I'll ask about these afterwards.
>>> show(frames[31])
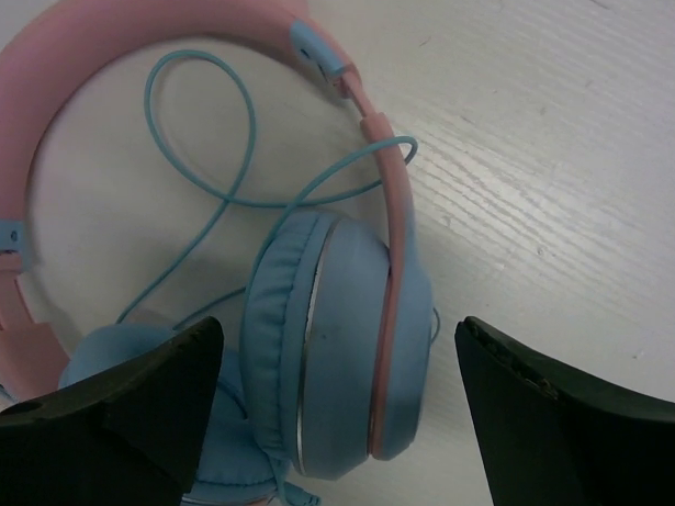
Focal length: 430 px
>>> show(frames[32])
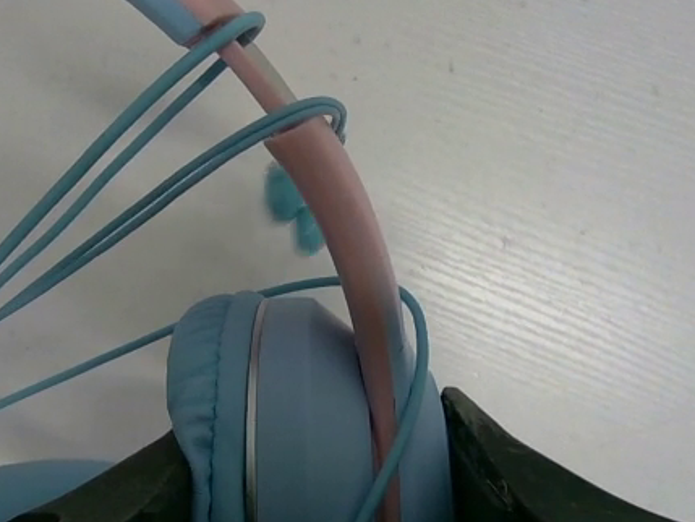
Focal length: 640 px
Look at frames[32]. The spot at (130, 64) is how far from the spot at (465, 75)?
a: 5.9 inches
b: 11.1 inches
a: 5.9 inches
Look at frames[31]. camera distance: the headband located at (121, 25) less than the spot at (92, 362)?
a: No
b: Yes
a: No
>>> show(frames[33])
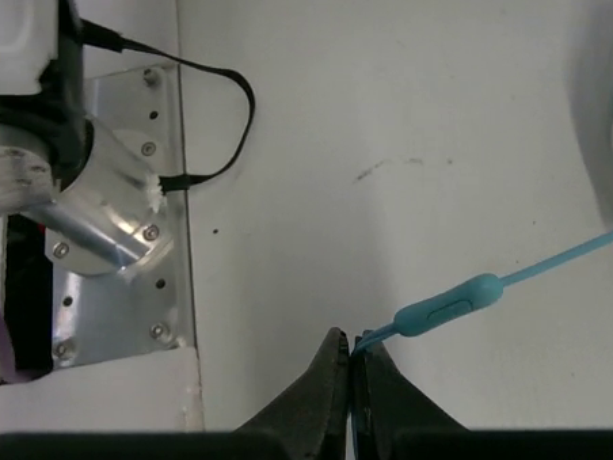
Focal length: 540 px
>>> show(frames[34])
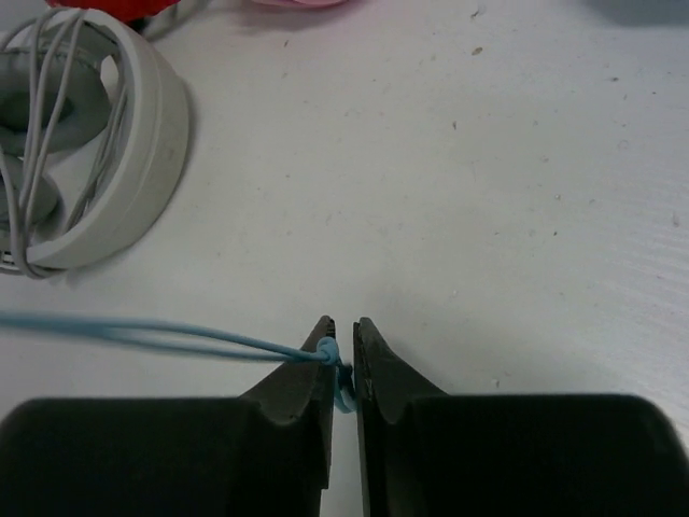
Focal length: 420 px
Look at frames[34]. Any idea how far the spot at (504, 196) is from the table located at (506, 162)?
0.7 inches
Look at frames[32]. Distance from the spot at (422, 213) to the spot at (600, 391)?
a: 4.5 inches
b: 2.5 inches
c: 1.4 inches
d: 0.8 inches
a: 4.5 inches
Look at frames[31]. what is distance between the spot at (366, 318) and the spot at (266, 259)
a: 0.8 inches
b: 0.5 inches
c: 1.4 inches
c: 1.4 inches
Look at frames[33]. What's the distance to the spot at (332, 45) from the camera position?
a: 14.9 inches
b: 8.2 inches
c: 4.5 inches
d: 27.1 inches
a: 14.9 inches
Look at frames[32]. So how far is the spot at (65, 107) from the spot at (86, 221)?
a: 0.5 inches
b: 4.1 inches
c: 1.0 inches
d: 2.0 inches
d: 2.0 inches
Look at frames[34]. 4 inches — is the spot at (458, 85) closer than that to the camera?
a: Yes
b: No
b: No
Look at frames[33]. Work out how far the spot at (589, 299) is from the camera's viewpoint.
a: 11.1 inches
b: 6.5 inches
a: 11.1 inches
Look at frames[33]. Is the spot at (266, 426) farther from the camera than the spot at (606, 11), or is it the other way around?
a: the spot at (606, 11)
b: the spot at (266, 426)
a: the spot at (606, 11)
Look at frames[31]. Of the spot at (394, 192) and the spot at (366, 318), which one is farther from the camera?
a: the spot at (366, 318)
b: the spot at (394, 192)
b: the spot at (394, 192)
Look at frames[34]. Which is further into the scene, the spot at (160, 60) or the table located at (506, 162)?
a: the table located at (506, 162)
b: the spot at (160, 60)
b: the spot at (160, 60)
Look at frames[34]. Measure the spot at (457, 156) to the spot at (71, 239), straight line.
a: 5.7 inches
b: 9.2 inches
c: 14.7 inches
b: 9.2 inches
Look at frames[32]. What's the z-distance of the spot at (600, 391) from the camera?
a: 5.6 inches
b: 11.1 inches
b: 11.1 inches
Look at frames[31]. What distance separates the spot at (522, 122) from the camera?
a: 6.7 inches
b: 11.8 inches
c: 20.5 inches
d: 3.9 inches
a: 6.7 inches
